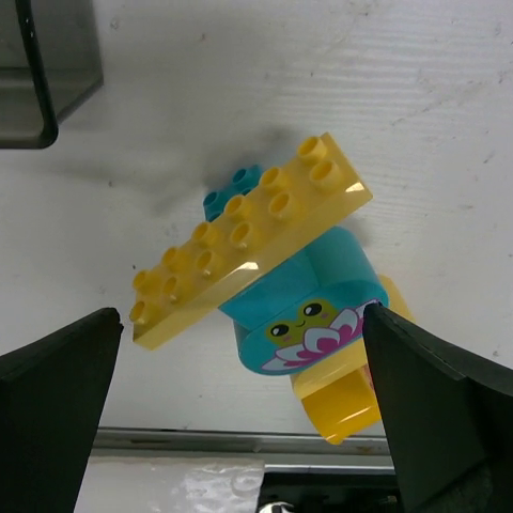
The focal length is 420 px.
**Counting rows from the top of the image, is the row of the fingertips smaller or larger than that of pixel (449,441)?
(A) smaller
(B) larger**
(A) smaller

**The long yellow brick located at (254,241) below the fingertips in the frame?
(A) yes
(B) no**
(B) no

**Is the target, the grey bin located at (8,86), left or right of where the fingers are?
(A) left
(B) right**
(A) left

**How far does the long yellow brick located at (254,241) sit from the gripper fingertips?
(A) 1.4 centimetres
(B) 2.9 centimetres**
(B) 2.9 centimetres

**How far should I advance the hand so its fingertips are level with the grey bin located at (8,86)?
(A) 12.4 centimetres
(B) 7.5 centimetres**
(B) 7.5 centimetres

